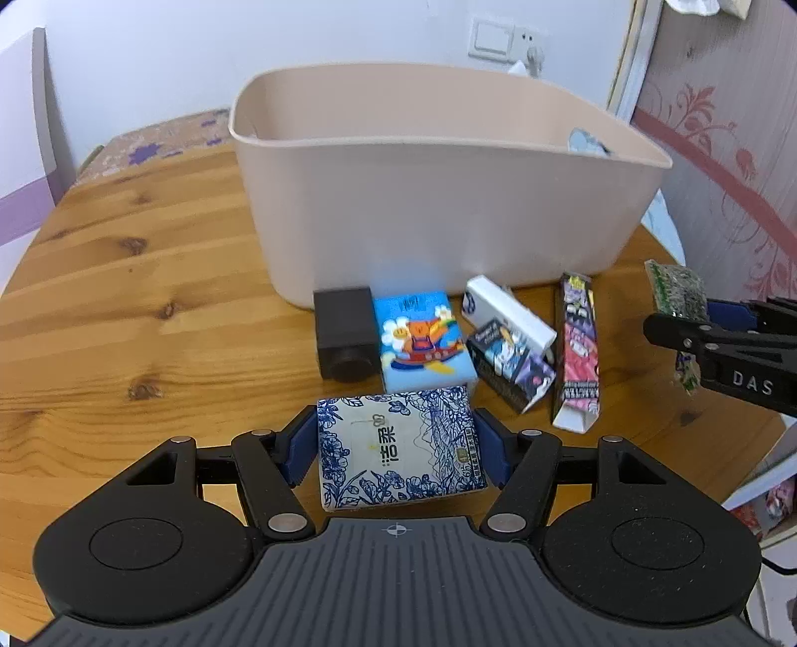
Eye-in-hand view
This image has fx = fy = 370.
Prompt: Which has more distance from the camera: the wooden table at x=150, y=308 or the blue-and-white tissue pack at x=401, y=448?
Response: wooden table

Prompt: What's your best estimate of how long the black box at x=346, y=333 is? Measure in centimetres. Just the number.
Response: 5.2

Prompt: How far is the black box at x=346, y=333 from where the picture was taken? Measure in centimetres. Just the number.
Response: 18.7

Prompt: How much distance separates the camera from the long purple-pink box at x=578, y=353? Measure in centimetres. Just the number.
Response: 20.0

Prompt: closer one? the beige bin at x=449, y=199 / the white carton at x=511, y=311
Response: beige bin

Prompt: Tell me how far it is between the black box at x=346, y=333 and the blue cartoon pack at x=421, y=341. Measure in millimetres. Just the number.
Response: 40

